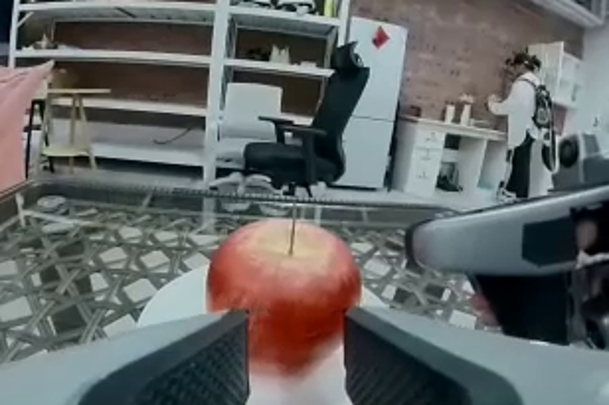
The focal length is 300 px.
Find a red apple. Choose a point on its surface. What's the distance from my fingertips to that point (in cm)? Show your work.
Where the fingertips would meet: pixel (320, 301), depth ≈ 11.0 cm
Red apple: pixel (297, 285), depth ≈ 12.4 cm
Forward = object depth − fingertip depth = 12.4 − 11.0 = 1.4 cm
Right of the fingertips ≈ -0.9 cm
Down from the fingertips ≈ -0.1 cm
Straight-line distance = √(forward² + right² + down²) = √(1.4² + (-0.9)² + (-0.1)²) = 1.7 cm
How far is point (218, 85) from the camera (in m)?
2.308
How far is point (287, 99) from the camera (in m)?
3.044
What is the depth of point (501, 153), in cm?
326.7
